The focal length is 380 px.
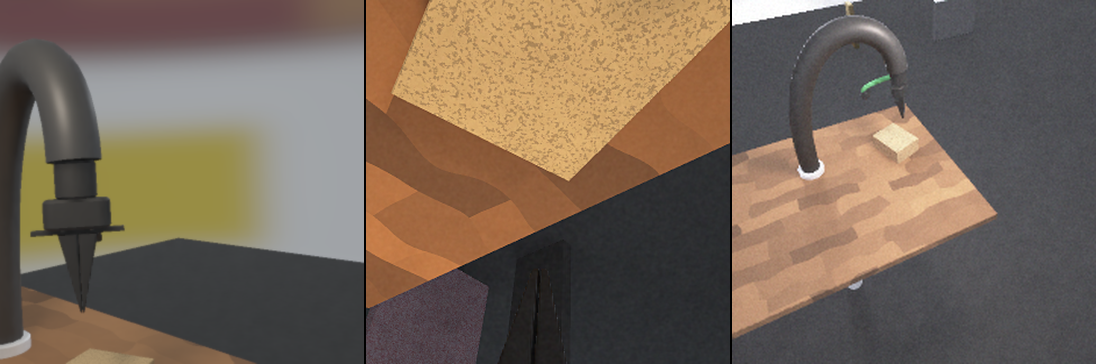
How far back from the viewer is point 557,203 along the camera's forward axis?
1.101ft

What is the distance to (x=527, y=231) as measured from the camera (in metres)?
0.367

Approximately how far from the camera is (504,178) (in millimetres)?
316

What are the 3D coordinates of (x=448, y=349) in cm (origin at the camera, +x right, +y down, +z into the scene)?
(-50.0, 84.1, 194.0)

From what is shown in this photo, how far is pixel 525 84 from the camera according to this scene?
0.184m

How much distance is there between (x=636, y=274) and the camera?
7.146ft

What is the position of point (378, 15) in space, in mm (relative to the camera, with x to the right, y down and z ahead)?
(-97, -96, 225)

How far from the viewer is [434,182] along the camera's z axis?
324 millimetres

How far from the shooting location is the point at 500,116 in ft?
0.650

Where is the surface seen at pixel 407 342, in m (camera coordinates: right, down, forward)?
(-0.645, 0.739, 1.789)

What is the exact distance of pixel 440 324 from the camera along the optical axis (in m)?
1.965

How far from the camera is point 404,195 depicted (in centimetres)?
33.7
